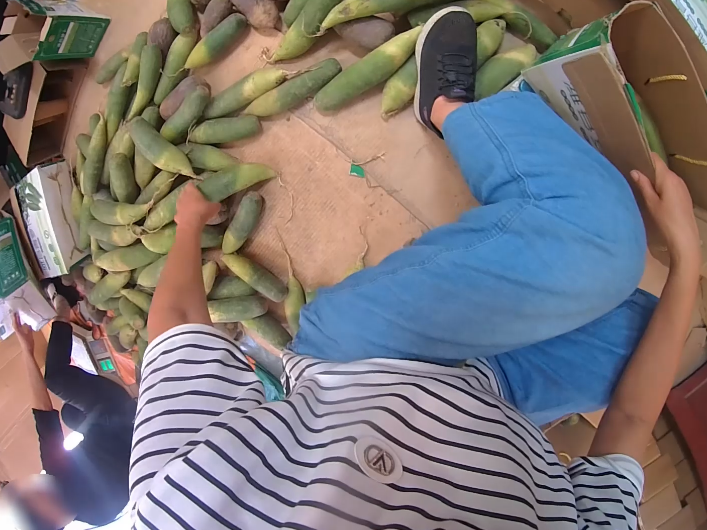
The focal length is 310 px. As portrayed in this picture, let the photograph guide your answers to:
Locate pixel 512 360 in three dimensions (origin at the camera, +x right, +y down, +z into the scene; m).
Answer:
(0.223, 0.135, 0.379)

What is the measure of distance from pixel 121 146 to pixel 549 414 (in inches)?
38.18

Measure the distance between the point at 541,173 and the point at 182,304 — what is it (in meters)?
0.377

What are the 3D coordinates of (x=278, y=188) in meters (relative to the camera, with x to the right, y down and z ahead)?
(-0.163, -0.166, 0.648)

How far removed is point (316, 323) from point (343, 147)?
37.5cm

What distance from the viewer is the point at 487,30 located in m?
0.413

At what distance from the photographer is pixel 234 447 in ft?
0.483

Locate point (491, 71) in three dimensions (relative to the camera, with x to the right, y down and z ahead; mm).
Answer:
(258, -360, 451)

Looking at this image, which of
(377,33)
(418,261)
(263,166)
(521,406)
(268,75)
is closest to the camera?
(418,261)

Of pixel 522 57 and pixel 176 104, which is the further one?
pixel 176 104

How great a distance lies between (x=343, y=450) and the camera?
171 mm

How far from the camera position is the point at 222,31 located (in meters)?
0.460

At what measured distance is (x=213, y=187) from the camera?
0.571m

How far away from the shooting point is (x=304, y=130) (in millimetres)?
592

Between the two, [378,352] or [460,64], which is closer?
[378,352]

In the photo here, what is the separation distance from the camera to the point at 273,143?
613mm

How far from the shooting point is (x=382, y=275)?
324 mm

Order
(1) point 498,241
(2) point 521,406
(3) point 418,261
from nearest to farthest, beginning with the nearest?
1. (1) point 498,241
2. (3) point 418,261
3. (2) point 521,406

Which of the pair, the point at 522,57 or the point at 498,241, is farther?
the point at 522,57

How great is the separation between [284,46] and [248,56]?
4.21 inches

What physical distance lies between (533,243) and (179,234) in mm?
435

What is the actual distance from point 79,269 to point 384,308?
1171 millimetres

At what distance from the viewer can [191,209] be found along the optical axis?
44.5 centimetres
